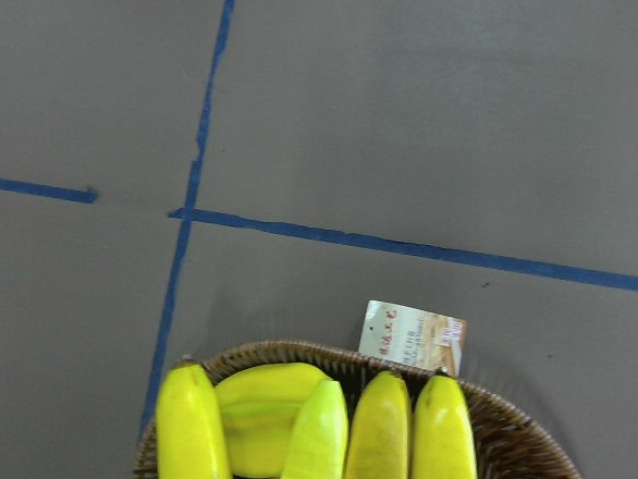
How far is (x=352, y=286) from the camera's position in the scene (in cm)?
38.3

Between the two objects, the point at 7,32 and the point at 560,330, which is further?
the point at 7,32

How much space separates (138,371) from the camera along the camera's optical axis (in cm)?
41.7

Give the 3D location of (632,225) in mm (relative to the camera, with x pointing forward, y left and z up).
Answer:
(344, -216, 9)

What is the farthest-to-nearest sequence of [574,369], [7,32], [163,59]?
[7,32]
[163,59]
[574,369]

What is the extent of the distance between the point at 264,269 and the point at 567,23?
0.294 m

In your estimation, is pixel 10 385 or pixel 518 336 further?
pixel 10 385

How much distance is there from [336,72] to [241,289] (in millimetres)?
190

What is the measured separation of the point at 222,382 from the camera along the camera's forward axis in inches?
12.35

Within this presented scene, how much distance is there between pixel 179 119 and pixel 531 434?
35.4 centimetres

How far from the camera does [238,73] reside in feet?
1.377

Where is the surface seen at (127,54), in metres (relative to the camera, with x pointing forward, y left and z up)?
(0.445, 0.170, 0.164)

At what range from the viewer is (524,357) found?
35.2 centimetres

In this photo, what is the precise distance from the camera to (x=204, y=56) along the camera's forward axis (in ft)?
1.405

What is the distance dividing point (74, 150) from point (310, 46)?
0.229 m

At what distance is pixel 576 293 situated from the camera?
0.348 metres

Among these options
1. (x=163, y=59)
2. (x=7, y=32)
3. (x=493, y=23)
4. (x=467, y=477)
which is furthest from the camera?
(x=7, y=32)

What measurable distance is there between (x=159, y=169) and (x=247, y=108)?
92 mm

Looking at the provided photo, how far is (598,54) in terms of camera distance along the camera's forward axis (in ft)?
1.175

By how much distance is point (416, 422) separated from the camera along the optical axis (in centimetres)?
25.3

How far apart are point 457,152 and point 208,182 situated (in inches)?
7.90

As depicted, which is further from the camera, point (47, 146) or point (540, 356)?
point (47, 146)

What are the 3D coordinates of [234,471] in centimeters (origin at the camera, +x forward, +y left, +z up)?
(28.8, 4.8, -13.2)
